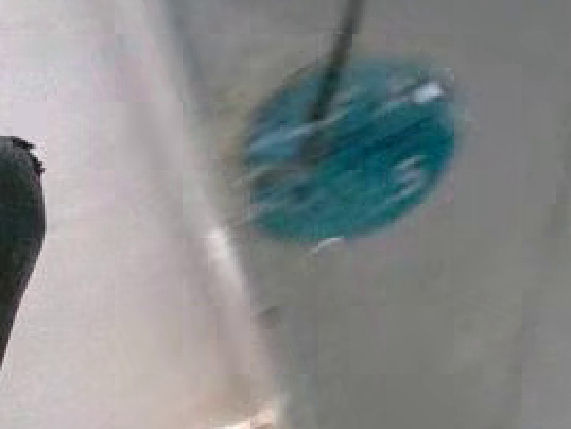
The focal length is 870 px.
the spot at <160, 5> depth estimate (millimetres): 215
the spot at <236, 79> depth estimate (millimetres): 231
the spot at <364, 39> depth estimate (millimetres): 233
the spot at <291, 107> depth estimate (millimetres): 239
the spot at <145, 372> depth estimate (millimetres): 902
